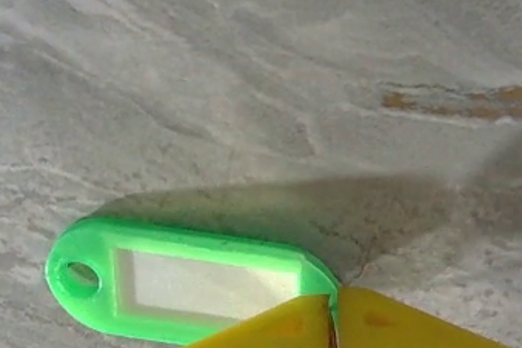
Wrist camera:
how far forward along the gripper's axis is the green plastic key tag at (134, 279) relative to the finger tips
About 0.8 centimetres, forward only.
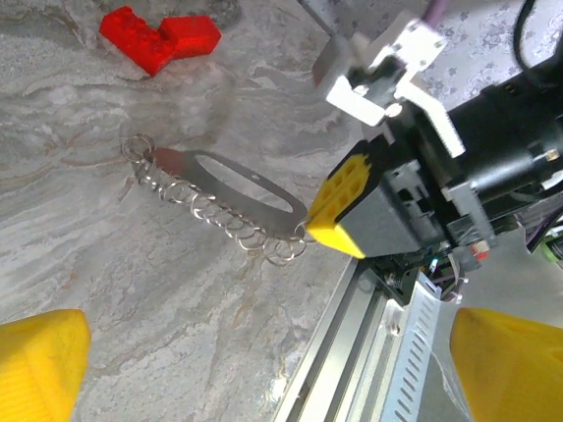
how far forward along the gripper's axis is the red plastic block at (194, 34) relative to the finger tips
About 34.3 centimetres, forward only.
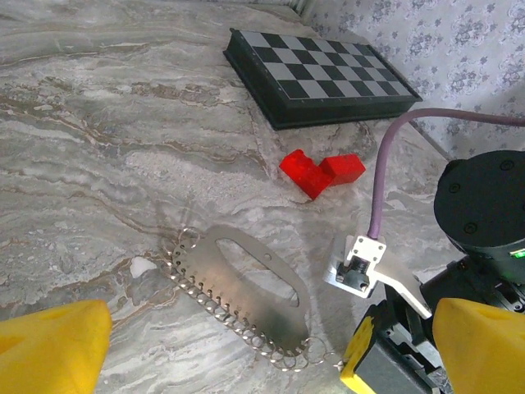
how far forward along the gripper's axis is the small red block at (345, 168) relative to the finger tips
About 33.2 centimetres, forward only.
